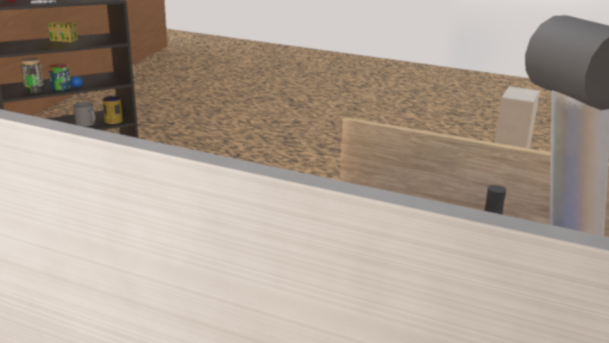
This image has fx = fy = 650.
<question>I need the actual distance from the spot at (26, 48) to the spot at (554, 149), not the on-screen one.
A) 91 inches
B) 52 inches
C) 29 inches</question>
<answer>A)</answer>
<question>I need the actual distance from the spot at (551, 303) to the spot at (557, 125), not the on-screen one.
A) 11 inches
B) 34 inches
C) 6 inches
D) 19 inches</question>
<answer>D)</answer>
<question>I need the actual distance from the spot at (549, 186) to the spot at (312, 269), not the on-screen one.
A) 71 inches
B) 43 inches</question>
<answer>B)</answer>
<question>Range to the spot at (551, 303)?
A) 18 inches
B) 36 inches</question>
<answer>A)</answer>
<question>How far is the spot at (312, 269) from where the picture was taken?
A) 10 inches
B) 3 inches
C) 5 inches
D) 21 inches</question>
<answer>D)</answer>
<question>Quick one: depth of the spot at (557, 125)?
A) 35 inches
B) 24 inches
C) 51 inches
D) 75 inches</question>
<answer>A)</answer>
